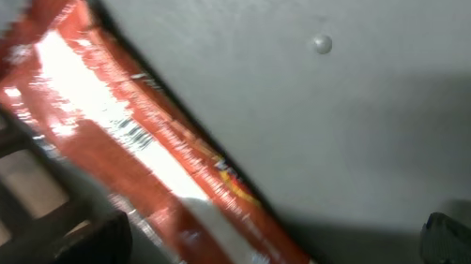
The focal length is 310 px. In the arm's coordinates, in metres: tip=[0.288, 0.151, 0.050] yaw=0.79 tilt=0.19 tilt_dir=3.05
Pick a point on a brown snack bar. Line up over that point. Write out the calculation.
Brown snack bar: at (62, 77)
Where the gripper would land: (280, 184)
Gap right in the picture ≈ -0.078 m
Gap up in the picture ≈ 0.043 m
Picture right, in the arm's axes = (cos(yaw), sin(yaw)) = (cos(0.79), sin(0.79)) = (0.704, 0.710)
Picture up, in the arm's axes = (-sin(yaw), cos(yaw)) = (-0.710, 0.704)
Move = gap right · picture right + gap up · picture up = -0.078 · (0.704, 0.710) + 0.043 · (-0.710, 0.704) = (-0.085, -0.025) m
Target = tip + move = (0.288, 0.151) + (-0.085, -0.025) = (0.203, 0.126) m
Distance to move = √((-0.085)² + (-0.025)²) = 0.089 m
Lined up before moving (within 0.02 m)? 0.089 ≥ 0.02, so no
